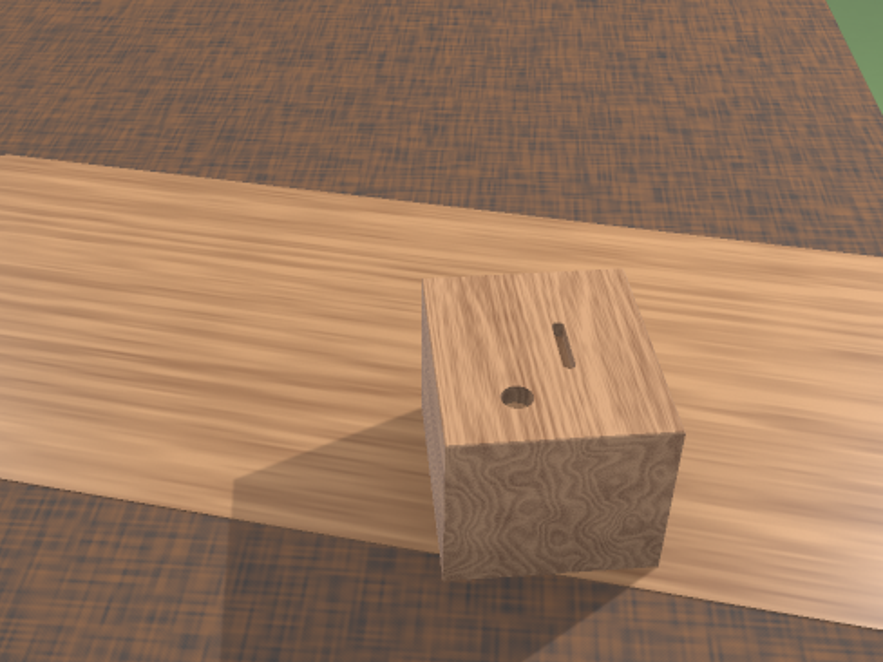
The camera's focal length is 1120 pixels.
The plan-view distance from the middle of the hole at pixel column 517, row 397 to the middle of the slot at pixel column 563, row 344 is 3 cm.
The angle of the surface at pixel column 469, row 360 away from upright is 90 deg.
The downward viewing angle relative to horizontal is 39 deg.
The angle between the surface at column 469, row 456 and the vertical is 0 deg.
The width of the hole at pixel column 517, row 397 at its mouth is 1 cm.
